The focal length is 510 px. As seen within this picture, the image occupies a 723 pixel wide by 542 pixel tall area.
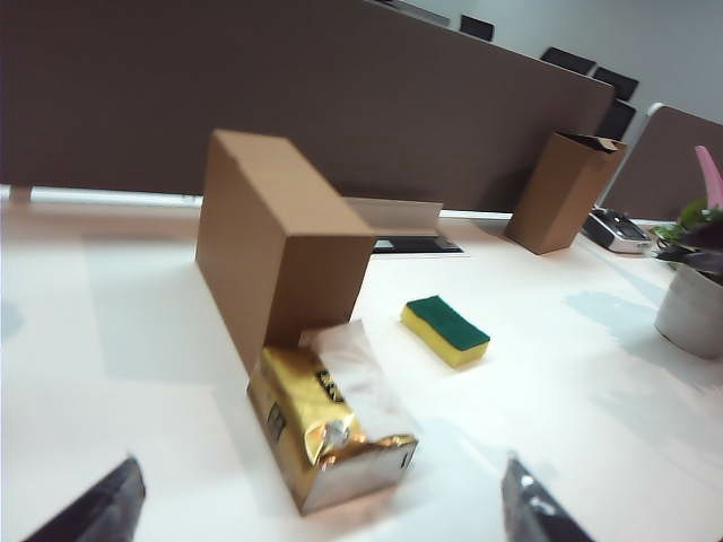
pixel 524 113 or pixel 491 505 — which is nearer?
pixel 491 505

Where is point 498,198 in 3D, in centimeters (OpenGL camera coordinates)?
(28.8, 16.8, -115.8)

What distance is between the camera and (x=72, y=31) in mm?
574

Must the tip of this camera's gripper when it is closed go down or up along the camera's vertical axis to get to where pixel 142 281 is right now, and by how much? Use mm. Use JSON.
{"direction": "up", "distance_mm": 27}

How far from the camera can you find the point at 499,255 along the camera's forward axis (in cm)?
102.6

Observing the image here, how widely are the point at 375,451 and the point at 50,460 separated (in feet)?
0.798

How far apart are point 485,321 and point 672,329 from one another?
1.279ft

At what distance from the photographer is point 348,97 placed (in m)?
0.803

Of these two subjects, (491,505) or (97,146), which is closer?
(491,505)

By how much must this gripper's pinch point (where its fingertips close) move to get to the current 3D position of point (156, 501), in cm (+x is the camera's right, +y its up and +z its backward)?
(-14.9, -13.1, -28.4)

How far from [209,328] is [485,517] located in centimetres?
33.6

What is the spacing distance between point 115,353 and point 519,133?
868 millimetres

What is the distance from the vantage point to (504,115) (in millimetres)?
1003

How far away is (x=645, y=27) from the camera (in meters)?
4.097

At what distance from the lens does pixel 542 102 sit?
1.036 m

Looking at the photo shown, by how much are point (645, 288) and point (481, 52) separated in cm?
63.0

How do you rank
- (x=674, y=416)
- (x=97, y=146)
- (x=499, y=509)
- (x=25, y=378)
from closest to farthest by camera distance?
(x=25, y=378) → (x=499, y=509) → (x=97, y=146) → (x=674, y=416)

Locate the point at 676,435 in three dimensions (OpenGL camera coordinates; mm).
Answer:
(393, -210, -664)

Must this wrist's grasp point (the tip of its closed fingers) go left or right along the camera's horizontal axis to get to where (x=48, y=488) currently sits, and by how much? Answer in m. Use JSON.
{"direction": "left", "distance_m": 0.219}

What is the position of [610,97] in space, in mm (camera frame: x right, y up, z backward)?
(531, 388, -1144)

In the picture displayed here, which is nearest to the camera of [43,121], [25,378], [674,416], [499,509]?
[25,378]

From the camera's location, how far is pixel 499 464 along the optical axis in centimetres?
52.1

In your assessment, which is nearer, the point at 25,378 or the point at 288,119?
the point at 25,378

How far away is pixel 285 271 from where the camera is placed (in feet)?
1.456

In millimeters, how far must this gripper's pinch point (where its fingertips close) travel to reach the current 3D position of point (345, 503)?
366

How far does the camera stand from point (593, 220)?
1.321 metres

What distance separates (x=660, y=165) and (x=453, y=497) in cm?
136.0
